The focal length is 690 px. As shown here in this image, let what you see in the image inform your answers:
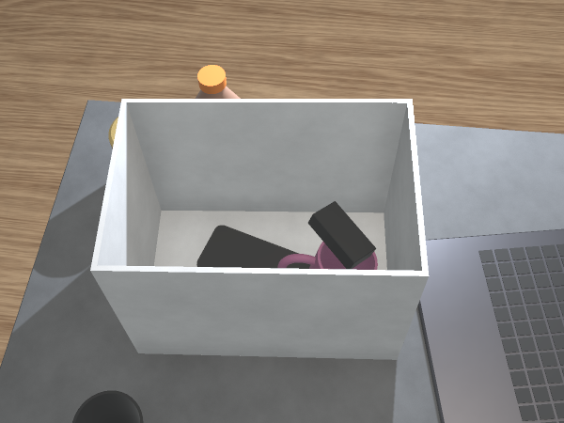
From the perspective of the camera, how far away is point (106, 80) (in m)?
2.076

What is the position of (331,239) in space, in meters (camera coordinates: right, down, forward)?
(0.053, 0.030, 0.744)

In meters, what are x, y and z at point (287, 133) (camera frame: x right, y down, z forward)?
(0.005, -0.085, 0.752)

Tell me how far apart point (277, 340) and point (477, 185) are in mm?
354

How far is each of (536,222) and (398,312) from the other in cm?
30.6

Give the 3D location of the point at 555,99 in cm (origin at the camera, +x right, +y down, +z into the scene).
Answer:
(78.1, -32.1, 200.3)

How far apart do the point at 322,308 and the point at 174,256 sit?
26.2 cm

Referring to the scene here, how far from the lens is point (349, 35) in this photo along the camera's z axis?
215.1cm

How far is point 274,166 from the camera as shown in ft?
2.646

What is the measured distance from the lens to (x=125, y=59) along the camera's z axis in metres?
2.119

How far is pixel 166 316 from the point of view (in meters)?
0.699

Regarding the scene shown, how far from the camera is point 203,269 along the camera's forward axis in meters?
0.610

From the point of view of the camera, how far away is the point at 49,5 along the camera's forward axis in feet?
7.388

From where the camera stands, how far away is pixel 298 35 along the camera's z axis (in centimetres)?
215.6

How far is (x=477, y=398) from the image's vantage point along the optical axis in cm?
75.6
